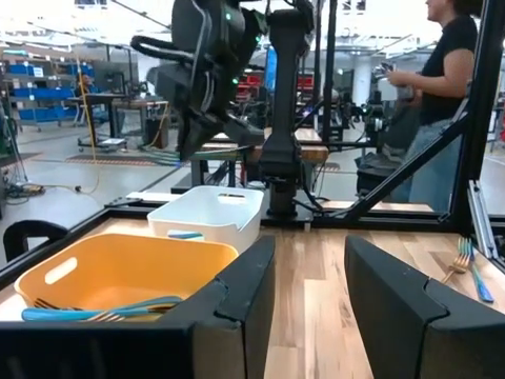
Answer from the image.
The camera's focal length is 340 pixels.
[request] Please estimate the fingertips' distance from the yellow bin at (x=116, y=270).
[reply] 42.5 centimeters
